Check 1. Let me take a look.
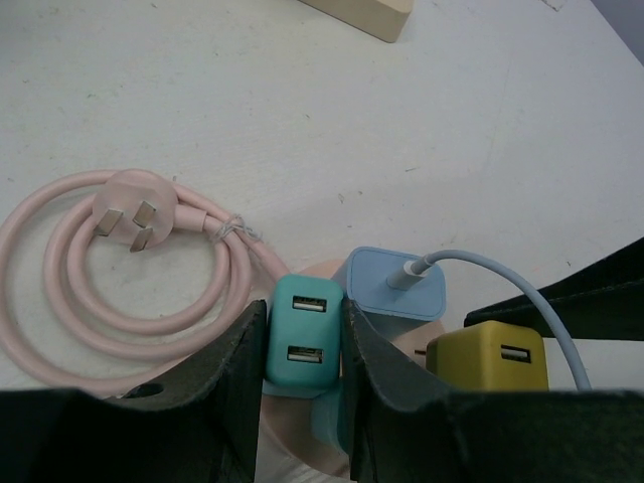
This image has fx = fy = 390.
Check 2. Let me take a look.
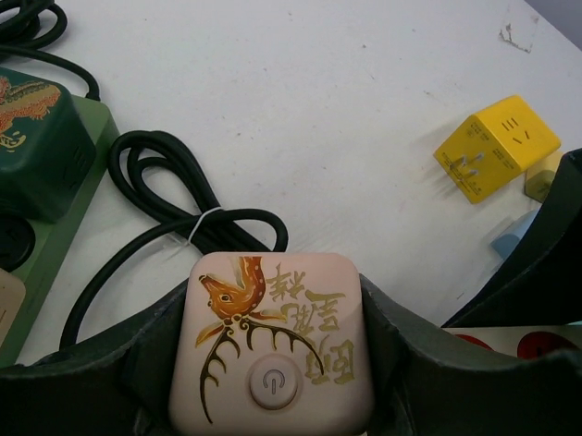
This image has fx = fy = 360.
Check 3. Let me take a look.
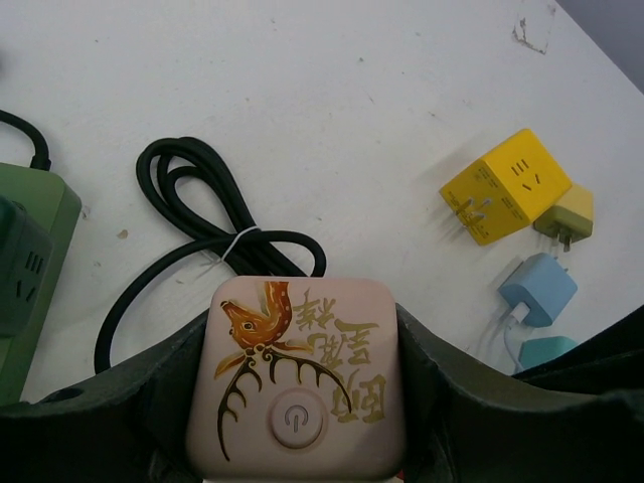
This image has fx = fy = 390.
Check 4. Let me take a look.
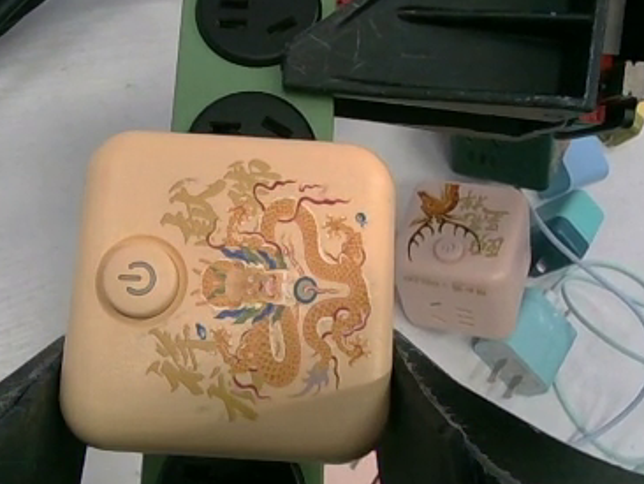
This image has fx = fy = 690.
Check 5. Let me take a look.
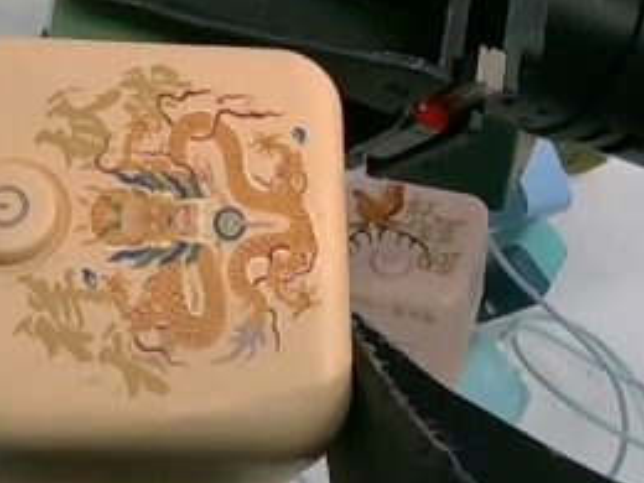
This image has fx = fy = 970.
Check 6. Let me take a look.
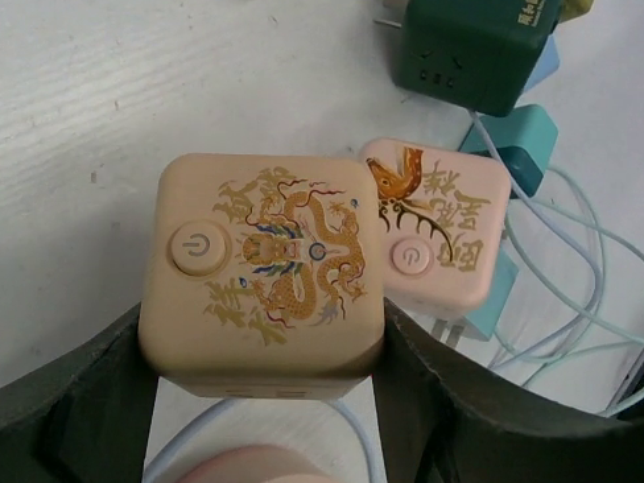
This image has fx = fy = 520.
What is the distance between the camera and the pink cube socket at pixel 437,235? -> approx. 183 millimeters
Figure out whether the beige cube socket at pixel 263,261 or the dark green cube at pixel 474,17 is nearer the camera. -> the beige cube socket
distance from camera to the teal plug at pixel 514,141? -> approx. 255 millimeters
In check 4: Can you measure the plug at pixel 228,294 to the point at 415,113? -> approx. 131 millimeters
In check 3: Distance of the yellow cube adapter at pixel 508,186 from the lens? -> approx. 273 millimeters
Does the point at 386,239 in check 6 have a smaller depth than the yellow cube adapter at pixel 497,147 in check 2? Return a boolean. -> true
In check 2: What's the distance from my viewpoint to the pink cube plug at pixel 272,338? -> approx. 99 millimeters
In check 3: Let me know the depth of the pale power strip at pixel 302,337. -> approx. 102 millimeters
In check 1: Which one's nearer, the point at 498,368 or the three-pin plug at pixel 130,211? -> the point at 498,368
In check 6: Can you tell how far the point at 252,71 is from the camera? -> approx. 208 millimeters
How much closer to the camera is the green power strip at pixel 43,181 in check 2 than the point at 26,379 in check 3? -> 38 millimeters
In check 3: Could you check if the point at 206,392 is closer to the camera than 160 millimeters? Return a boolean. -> true
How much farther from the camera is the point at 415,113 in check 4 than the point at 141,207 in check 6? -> 43 millimeters
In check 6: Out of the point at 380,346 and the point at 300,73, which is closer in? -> the point at 380,346
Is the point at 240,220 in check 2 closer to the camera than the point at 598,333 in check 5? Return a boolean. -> true
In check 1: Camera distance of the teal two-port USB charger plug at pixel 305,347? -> approx. 135 millimeters
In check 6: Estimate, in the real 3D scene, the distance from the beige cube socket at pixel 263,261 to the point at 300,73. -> approx. 133 millimeters
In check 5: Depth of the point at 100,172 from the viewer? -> approx. 113 millimeters
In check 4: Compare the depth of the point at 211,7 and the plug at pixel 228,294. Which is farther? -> the point at 211,7
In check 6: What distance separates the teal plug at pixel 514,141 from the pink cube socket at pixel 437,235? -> approx. 102 millimeters
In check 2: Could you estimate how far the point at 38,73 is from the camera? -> approx. 279 millimeters
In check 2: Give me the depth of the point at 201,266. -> approx. 112 millimeters
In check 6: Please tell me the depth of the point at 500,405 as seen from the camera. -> approx. 76 millimeters
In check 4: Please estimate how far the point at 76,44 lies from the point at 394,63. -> approx. 205 millimeters
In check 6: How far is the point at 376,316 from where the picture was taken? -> approx. 115 millimeters
